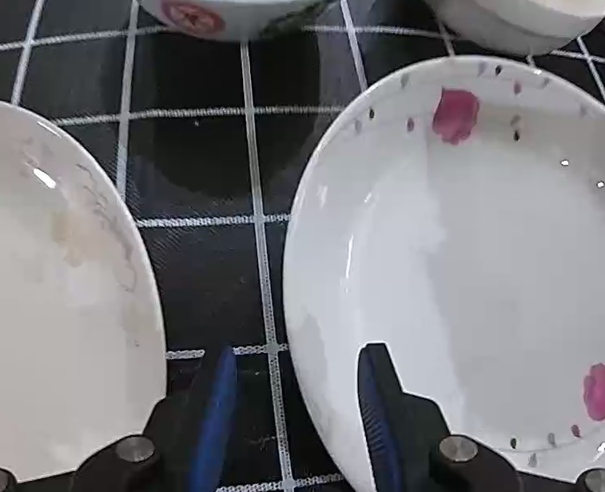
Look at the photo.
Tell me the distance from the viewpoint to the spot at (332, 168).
6.0 inches

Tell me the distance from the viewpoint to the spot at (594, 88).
9.4 inches

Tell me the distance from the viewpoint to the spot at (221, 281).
6.6 inches

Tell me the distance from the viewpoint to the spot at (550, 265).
7.3 inches

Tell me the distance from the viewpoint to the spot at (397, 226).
6.9 inches

